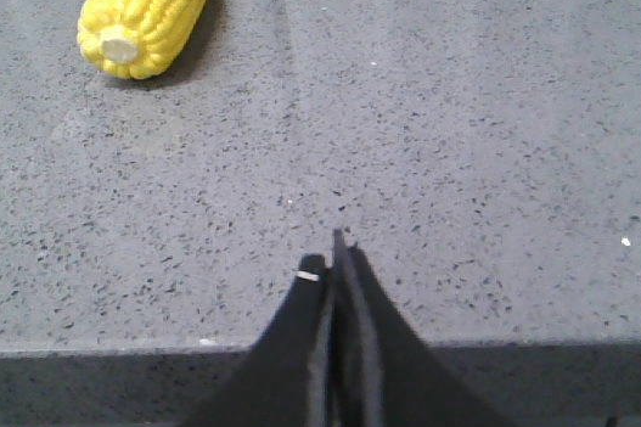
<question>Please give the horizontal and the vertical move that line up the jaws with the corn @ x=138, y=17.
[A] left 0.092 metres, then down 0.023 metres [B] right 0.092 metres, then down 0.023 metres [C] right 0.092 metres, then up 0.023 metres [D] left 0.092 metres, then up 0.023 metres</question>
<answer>D</answer>
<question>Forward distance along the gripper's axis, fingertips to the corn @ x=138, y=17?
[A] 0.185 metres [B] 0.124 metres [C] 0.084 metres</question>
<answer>A</answer>
